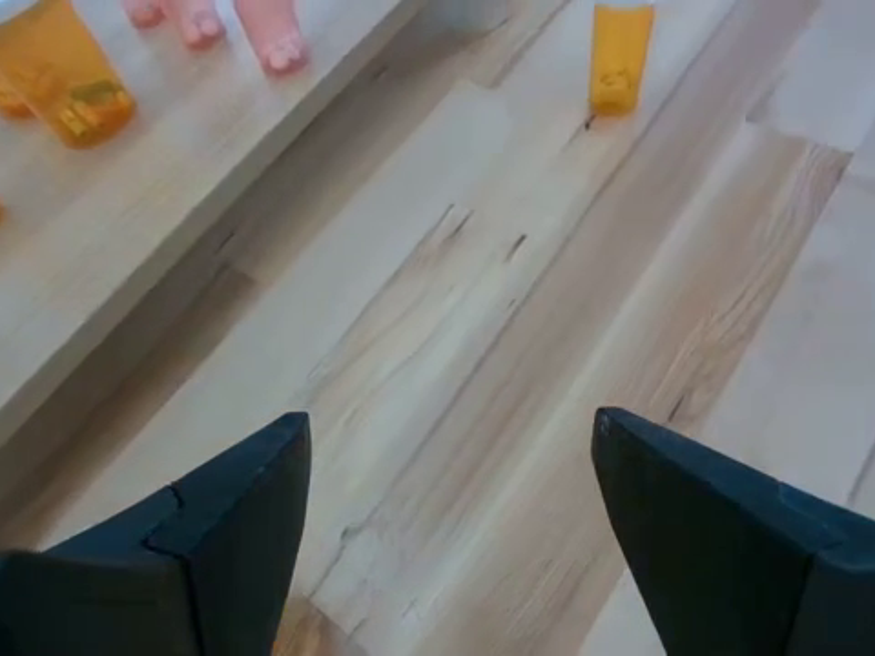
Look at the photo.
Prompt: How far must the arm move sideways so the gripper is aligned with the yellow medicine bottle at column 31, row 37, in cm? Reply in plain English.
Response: To be in line with the yellow medicine bottle at column 31, row 37, the fingertips should slide 14.9 cm to the left.

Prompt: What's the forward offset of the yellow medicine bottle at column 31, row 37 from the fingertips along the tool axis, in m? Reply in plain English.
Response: The gripper's remaining advance to be level with the yellow medicine bottle at column 31, row 37 is 0.150 m.

